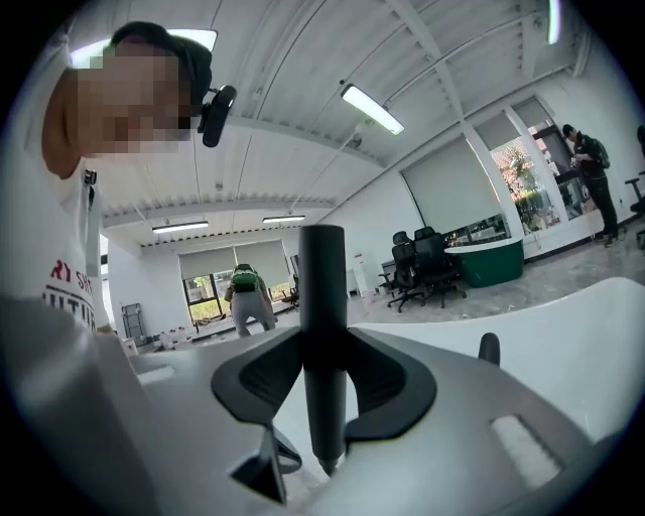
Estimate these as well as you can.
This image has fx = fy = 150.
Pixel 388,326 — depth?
807 mm.

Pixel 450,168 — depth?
2192 mm.

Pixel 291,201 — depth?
3655 mm.

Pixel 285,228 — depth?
4976 mm.

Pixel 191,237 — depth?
3458 mm.

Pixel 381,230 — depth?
3459 mm.

